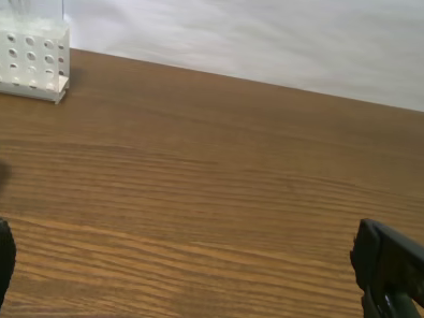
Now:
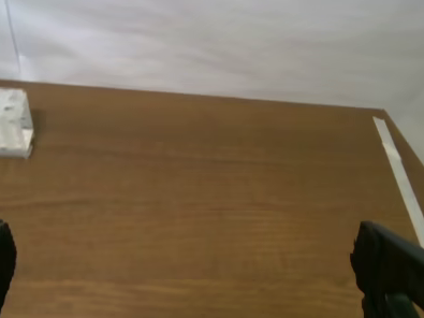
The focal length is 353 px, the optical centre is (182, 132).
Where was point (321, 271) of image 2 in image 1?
out of view
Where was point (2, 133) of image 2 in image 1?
[35, 64]
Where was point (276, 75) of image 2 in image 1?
[345, 62]
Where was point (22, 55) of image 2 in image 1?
[67, 14]
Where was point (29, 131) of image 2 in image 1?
[64, 78]
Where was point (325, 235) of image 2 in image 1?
out of view
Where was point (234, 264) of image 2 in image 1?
[315, 241]
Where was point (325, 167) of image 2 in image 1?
[413, 160]
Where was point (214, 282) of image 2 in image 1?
[290, 256]
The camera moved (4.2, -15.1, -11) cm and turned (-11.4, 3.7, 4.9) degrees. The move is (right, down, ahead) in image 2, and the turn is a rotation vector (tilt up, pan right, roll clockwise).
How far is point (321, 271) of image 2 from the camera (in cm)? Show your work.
Match in image 1: out of view, so can't triangulate
Estimated depth ≈ 48.1 cm
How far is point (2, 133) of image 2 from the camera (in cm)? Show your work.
Match in image 1: (35, 64)
Lens distortion: small
With the camera's turn undone = (35, 64) rotated by (11.4, -3.7, -4.9) degrees = (-11, -1)
Shift in y = -1 - 133 = -134 px
Pixels from centre = -1 - 132 = -133 px
Depth = (focal length × move down - pixels from centre × move ahead) / shift = (353 × (-15.1) - (-133) × (-11)) / (-134) = (-5330.3 - 1463) / (-134) = -6793.3 / (-134) = 50.7 cm
